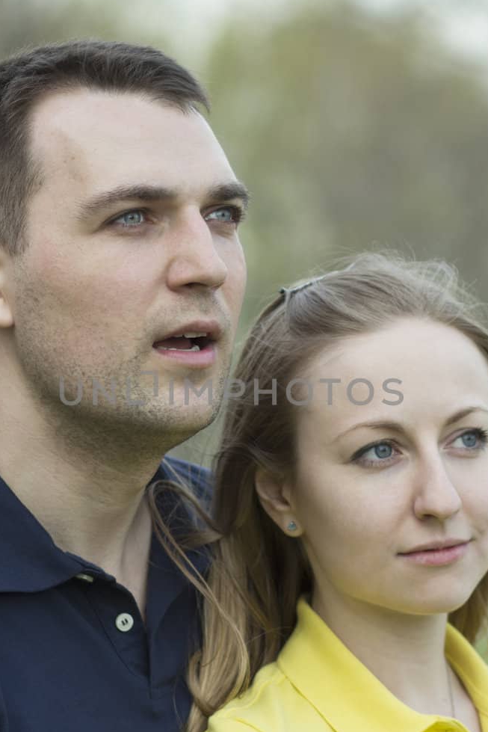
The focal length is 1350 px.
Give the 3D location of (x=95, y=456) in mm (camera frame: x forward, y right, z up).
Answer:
(2563, -282, -172)

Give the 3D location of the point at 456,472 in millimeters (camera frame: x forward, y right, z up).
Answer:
(2385, 375, -188)

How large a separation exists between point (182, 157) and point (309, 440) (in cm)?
60

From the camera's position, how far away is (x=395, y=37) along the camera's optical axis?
2616 cm

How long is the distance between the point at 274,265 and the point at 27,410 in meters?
19.5

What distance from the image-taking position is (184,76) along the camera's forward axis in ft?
9.07

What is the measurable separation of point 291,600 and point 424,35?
2386cm

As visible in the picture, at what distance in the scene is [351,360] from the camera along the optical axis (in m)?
2.43

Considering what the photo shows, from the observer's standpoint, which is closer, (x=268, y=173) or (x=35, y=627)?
(x=35, y=627)

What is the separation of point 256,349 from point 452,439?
0.47m

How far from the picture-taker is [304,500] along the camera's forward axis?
250 cm

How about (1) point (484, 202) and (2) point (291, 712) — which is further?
(1) point (484, 202)

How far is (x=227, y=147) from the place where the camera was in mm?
21307

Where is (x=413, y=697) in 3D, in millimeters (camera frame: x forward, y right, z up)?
(2496, 314, -613)

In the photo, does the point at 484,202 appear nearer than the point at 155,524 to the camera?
No

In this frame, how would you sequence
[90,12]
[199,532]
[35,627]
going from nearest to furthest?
[35,627], [199,532], [90,12]

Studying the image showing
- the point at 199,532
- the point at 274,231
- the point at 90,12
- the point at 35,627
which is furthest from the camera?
the point at 274,231

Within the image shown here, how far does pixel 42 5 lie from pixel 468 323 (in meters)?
17.3

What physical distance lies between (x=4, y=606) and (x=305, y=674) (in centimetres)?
55

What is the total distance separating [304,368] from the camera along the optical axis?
2.51 metres

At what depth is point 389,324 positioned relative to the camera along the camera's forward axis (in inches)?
97.6

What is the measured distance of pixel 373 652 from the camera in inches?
98.3

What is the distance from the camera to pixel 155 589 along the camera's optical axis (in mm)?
2616
